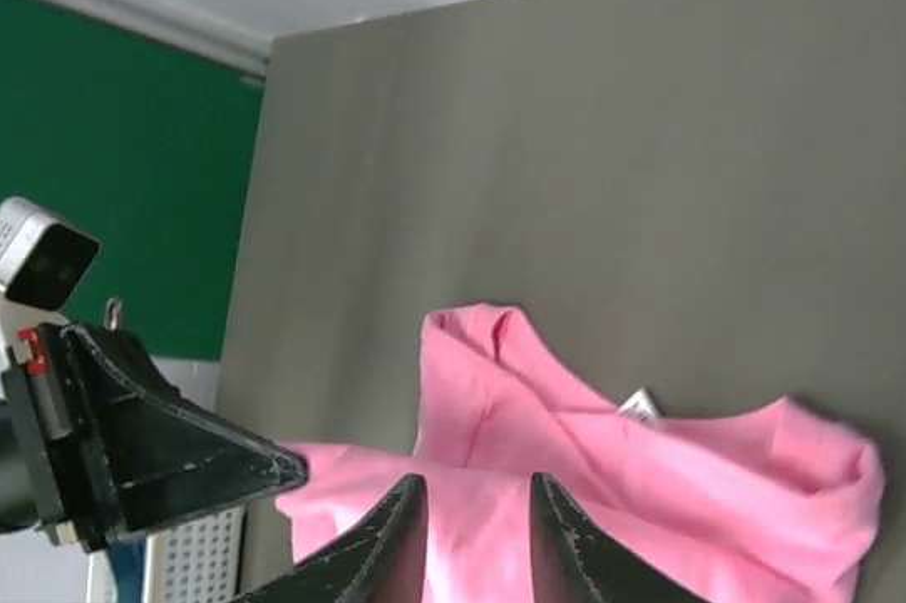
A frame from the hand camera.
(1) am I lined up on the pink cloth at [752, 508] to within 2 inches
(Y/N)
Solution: N
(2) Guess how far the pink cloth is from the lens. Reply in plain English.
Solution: The depth is 8.3 inches.
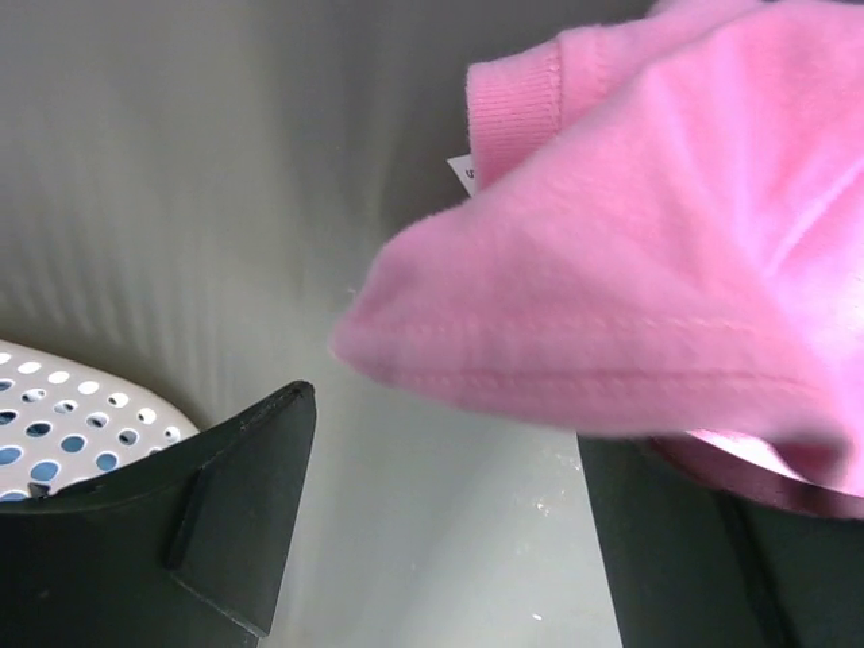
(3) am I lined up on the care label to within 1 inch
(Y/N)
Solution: N
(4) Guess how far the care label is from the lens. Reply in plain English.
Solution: The depth is 5.4 inches.
